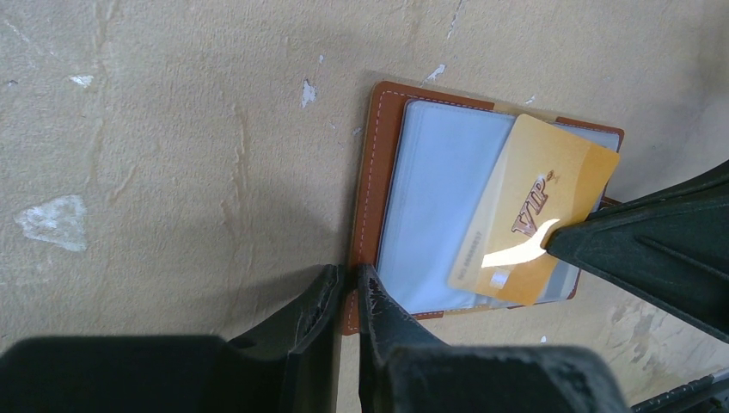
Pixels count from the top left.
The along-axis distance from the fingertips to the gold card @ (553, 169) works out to 0.047 m.
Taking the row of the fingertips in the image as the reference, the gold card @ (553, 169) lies above it.
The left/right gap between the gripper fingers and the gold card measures 0.093 m to the right.
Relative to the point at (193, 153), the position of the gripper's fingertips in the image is lower.
